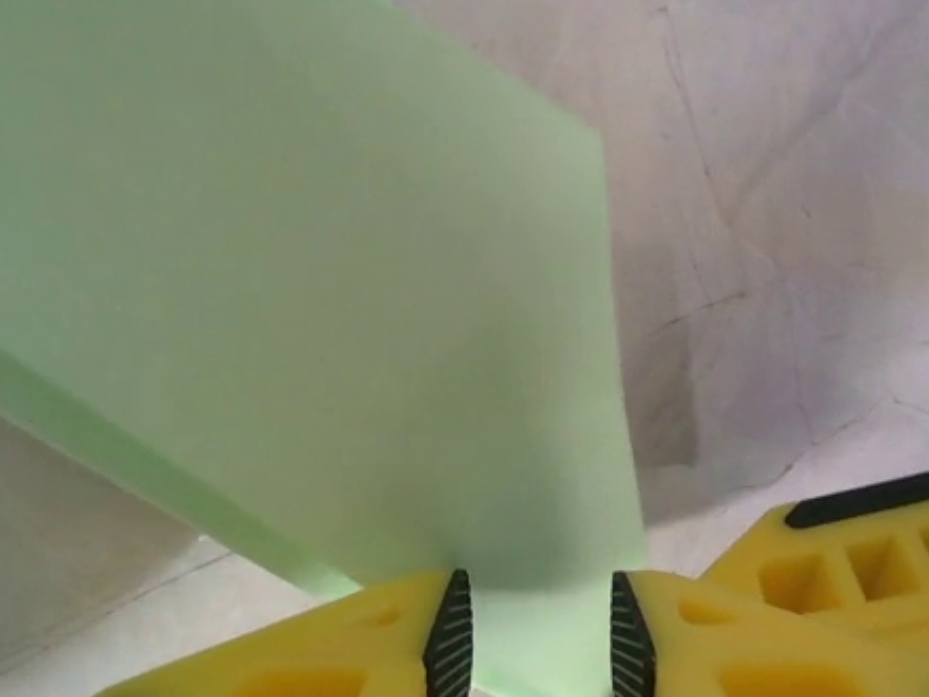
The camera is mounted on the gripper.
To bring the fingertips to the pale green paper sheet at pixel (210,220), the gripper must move 3.4cm to the left, 4.2cm up and 1.2cm forward.
